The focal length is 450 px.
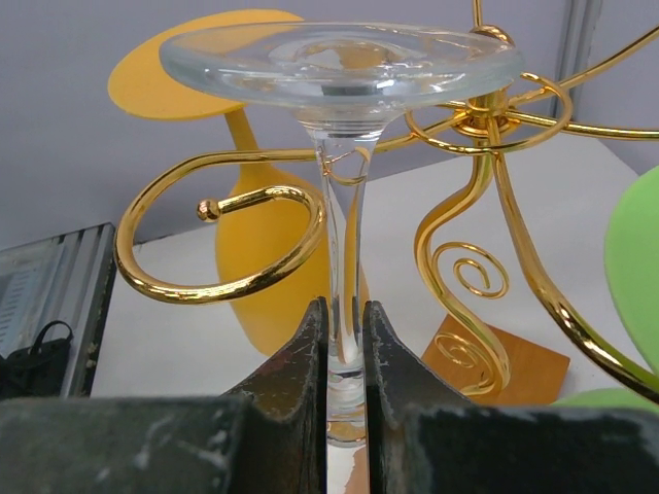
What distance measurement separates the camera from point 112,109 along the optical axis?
0.587m

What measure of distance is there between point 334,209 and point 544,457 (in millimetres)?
77

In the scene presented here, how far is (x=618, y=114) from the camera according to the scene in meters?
0.575

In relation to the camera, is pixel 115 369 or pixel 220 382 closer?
pixel 220 382

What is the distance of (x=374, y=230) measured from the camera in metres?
0.576

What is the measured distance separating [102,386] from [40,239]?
32.3cm

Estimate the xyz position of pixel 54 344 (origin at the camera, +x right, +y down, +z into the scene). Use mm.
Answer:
(-319, 113, 539)

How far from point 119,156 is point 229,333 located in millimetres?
307

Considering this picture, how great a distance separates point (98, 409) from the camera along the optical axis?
0.035 metres

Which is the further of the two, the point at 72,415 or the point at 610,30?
the point at 610,30

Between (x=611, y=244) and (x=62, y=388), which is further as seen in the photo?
(x=62, y=388)

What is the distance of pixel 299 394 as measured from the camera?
0.076m

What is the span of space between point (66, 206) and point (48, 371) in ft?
0.862

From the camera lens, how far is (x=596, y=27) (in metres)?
0.569

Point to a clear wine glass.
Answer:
(339, 62)

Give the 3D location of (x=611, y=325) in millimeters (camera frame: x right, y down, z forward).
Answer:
(278, 78, 415)

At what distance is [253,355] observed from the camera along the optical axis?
19.08 inches

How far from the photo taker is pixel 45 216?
2.226 ft
